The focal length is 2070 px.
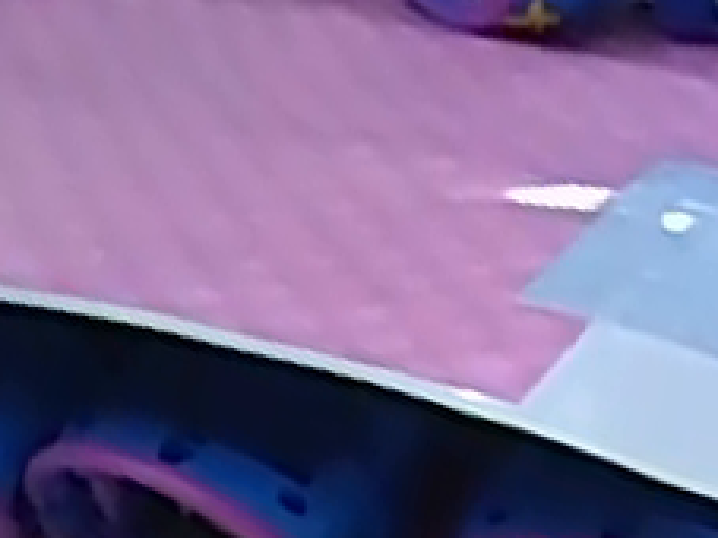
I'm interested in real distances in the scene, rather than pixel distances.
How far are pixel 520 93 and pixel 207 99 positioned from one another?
0.09 meters

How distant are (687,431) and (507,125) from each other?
18.2 cm

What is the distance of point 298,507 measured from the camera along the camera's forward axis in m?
0.46

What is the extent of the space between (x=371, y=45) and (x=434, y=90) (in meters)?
0.04

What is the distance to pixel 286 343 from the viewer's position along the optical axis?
0.43 meters

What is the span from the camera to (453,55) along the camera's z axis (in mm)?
628

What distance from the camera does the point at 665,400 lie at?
1.355 ft

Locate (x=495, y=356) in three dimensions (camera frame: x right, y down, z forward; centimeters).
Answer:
(2.8, 1.8, 42.9)

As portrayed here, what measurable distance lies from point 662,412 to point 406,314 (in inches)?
2.67

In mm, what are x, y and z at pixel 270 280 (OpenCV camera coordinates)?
(-19, 3, 461)

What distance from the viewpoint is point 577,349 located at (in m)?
0.43

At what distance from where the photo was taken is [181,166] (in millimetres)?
525

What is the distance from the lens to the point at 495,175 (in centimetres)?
52.8

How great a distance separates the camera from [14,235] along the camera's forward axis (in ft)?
1.58

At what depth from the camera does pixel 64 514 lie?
0.50 metres

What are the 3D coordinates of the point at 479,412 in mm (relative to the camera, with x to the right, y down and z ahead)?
(23, 28, 403)

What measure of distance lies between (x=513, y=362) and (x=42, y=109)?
0.580 feet

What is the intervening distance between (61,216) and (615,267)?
0.13 m
